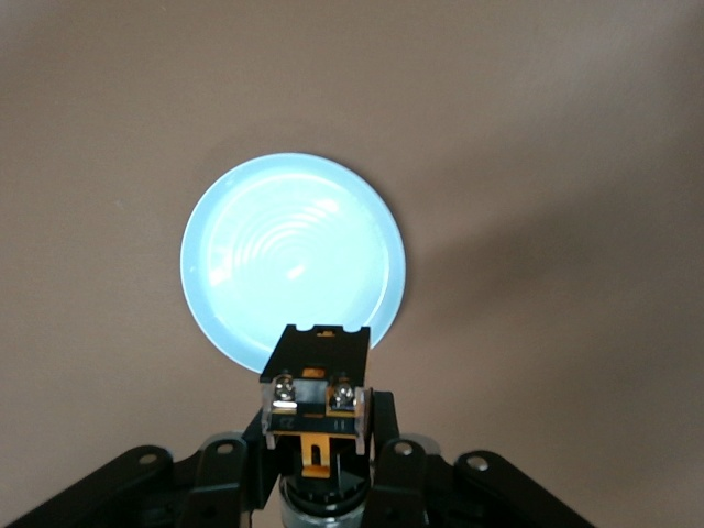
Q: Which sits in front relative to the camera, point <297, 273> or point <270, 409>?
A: point <270, 409>
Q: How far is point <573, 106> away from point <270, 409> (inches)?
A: 13 inches
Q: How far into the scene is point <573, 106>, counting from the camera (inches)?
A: 13 inches
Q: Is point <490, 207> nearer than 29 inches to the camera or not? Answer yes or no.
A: yes
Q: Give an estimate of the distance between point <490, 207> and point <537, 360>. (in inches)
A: 5 inches
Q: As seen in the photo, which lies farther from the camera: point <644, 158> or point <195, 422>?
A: point <195, 422>
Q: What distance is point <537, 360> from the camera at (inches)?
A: 14 inches
